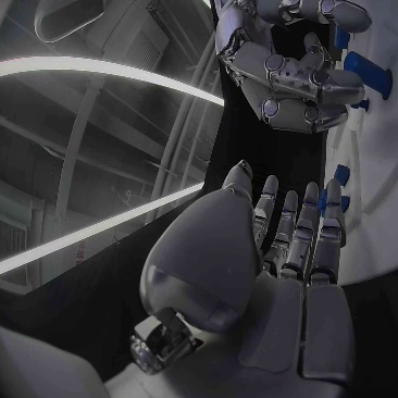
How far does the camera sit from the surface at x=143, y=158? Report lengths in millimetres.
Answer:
2414 millimetres
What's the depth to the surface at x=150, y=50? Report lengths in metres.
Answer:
1.823 metres
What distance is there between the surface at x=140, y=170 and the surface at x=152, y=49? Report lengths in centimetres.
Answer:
159.5 centimetres
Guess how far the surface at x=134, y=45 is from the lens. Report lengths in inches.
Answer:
63.6 inches
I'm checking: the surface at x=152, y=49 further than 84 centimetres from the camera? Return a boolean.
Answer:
true
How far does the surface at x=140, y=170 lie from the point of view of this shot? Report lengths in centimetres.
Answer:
243.7 centimetres
